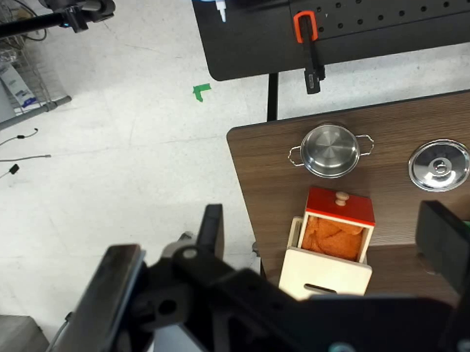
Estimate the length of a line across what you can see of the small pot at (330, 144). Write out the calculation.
Real size ≈ 9.9 cm
Edges: (322, 177), (339, 125)
Size in pixels = √((339 − 322)² + (177 − 125)²) = 55 px
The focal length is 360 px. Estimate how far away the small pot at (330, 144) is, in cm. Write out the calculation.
Distance from the camera = focal length × real size ÷ size in pixels = 360 × 9.9 ÷ 55 = 64.8 cm
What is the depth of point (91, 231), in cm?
211.0
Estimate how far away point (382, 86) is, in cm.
135.0
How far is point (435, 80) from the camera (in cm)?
130.1
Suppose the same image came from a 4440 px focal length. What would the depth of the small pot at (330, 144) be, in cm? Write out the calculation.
Distance from the camera = focal length × real size ÷ size in pixels = 4440 × 9.9 ÷ 55 = 799.2 cm
